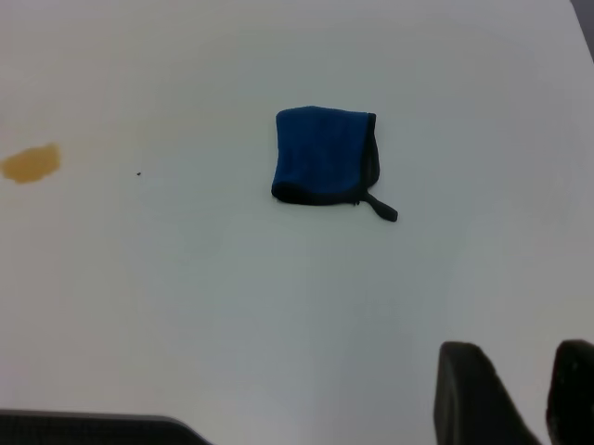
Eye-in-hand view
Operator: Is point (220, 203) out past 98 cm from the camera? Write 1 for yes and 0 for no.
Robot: 0
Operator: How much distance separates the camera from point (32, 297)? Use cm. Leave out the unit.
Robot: 51.4
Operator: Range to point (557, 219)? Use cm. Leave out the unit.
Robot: 55.9
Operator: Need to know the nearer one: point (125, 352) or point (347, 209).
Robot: point (125, 352)
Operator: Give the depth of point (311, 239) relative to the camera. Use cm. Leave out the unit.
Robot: 54.6
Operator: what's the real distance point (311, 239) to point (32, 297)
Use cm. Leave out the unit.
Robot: 25.9
